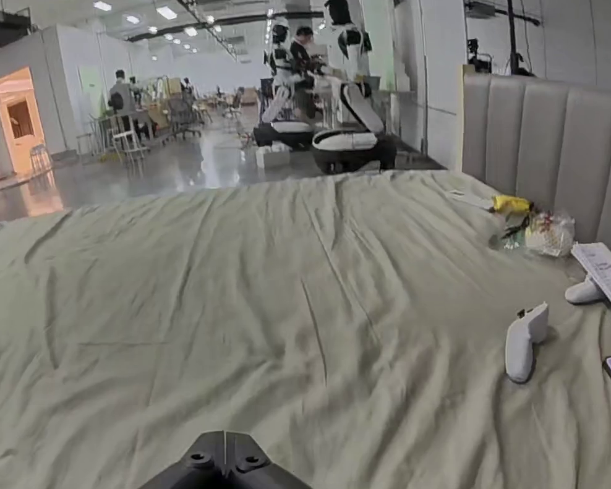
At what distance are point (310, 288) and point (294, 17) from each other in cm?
724.3

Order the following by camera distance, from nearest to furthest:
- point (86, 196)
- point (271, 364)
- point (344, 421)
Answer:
1. point (344, 421)
2. point (271, 364)
3. point (86, 196)

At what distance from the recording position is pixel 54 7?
16.292ft

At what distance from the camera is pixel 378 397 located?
0.346 meters

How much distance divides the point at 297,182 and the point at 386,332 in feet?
2.435

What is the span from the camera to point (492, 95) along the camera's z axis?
36.13 inches

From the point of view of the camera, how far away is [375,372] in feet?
1.241

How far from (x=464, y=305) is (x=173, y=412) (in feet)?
1.385

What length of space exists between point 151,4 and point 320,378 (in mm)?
8037

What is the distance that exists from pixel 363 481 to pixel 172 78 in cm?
708.9

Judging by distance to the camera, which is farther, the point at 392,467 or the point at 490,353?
the point at 490,353

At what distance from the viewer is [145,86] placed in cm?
581.7

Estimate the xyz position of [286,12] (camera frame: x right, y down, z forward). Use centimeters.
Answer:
(-14.5, -463.2, 610.3)

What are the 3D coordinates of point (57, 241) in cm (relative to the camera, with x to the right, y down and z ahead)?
(-63.3, -2.4, 75.2)

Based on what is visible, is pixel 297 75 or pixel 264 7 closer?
pixel 297 75

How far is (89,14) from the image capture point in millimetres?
5427

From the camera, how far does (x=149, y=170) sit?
4.114m

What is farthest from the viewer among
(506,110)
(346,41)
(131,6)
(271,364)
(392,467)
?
(131,6)

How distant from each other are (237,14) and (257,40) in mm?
917

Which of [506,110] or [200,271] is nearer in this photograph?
[200,271]

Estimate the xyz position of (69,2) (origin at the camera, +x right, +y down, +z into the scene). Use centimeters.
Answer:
(-443.7, -529.9, 505.7)

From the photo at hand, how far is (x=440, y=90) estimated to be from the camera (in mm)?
2924

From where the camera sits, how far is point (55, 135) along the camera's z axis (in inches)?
217.44
